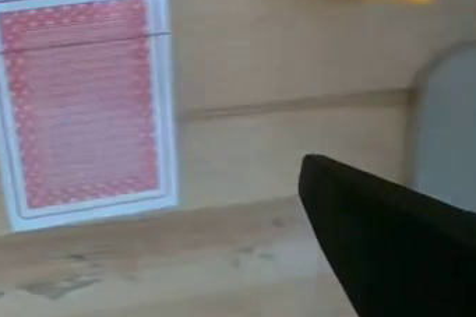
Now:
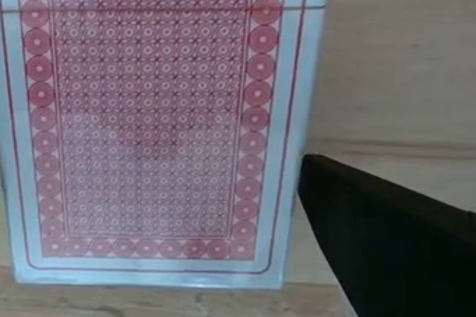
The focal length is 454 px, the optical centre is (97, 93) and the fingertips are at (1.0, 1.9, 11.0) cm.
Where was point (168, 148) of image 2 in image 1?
[98, 124]
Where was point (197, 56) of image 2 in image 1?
[106, 67]
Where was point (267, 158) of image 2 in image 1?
[156, 121]
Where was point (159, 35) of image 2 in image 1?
[85, 57]
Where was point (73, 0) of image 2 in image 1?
[34, 43]
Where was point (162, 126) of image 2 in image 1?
[93, 110]
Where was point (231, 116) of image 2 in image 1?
[130, 99]
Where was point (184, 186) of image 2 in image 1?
[111, 146]
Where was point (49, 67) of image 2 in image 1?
[24, 84]
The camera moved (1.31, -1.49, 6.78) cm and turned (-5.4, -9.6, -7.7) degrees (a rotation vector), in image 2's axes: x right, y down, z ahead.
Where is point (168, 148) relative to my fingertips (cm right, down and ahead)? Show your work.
Same point in image 1: (98, 124)
Lens distortion: small
Corrected for the turn = (98, 124) rotated by (5.4, 9.6, 7.7) degrees = (173, 86)
Disparity in y = 86 - 148 = -62 px
Pixels from centre = 86 - 93 = -7 px
Depth = (focal length * move down - pixels from centre * move ahead) / disparity = (454 * (-1.49) - (-7) * 6.78) / (-62) = (-676.46 - (-47.46)) / (-62) = -629 / (-62) = 10.1 cm
Right of the camera = (x - centre x) * depth / focal length = (168 - 97) * 10.1 / 454 = 1.6 cm
Down from the camera = (y - centre y) * depth / focal length = (148 - 93) * 10.1 / 454 = 1.2 cm
From the fingertips = (right, down, depth) - fingertips = (1.6, 1.2, 10.1) - (1.0, 1.9, 11.0) = (0.6, -0.7, -0.9) cm
Would closing now pinch that exact spot? yes
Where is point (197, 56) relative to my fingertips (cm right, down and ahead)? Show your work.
Same point in image 1: (106, 67)
Lens distortion: small
Corrected for the turn = (106, 67) rotated by (5.4, 9.6, 7.7) degrees = (190, 30)
Disparity in y = 30 - 56 = -26 px
Pixels from centre = 30 - 93 = -63 px
Depth = (focal length * move down - pixels from centre * move ahead) / disparity = (454 * (-1.49) - (-63) * 6.78) / (-26) = (-676.46 - (-427.14)) / (-26) = -249.32 / (-26) = 9.6 cm
Right of the camera = (x - centre x) * depth / focal length = (197 - 97) * 9.6 / 454 = 2.1 cm
Down from the camera = (y - centre y) * depth / focal length = (56 - 93) * 9.6 / 454 = -0.8 cm
From the fingertips = (right, down, depth) - fingertips = (2.1, -0.8, 9.6) - (1.0, 1.9, 11.0) = (1.1, -2.7, -1.4) cm
Would closing now pinch that exact spot? no
